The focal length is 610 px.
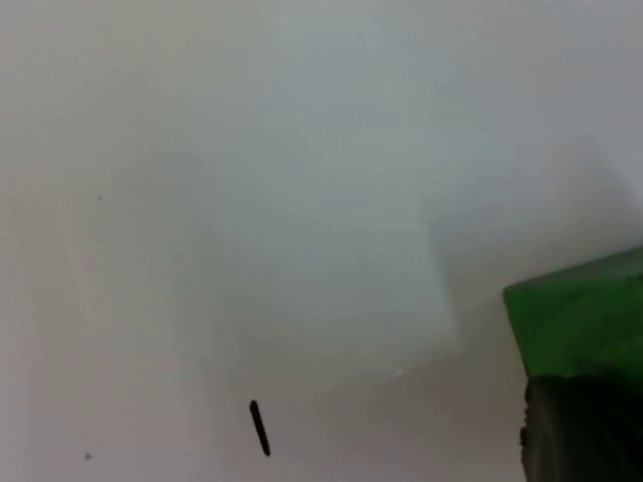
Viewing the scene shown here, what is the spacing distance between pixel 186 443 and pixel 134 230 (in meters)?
0.05

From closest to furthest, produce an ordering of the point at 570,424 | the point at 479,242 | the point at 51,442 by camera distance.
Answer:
1. the point at 570,424
2. the point at 51,442
3. the point at 479,242

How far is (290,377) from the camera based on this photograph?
14.4 cm

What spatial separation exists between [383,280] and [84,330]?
7.0cm

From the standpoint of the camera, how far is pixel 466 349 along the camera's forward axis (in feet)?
0.50

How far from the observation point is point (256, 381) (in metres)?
0.14

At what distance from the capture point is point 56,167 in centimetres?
14.3

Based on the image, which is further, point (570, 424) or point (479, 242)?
point (479, 242)

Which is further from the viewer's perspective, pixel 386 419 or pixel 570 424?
pixel 386 419

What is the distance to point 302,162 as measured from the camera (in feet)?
0.50

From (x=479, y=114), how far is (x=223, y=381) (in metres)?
0.09

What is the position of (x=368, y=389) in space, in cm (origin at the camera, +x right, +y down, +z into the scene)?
(1.0, 3.3, 14.7)

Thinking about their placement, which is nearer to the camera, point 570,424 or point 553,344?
point 570,424

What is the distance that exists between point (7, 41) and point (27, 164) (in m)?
0.03

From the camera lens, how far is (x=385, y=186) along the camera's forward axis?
0.15m

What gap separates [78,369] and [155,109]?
6.3 centimetres

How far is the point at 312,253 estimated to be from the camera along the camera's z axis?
0.15 metres

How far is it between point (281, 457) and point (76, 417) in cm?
4.6

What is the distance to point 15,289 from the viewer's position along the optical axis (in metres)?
0.14

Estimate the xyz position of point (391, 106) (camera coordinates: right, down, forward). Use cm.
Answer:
(1.7, -3.7, 15.9)

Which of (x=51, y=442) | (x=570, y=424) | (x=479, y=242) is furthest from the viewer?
(x=479, y=242)

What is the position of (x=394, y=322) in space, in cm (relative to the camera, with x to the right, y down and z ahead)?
(1.7, 1.7, 15.0)

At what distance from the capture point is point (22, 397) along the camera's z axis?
0.442ft
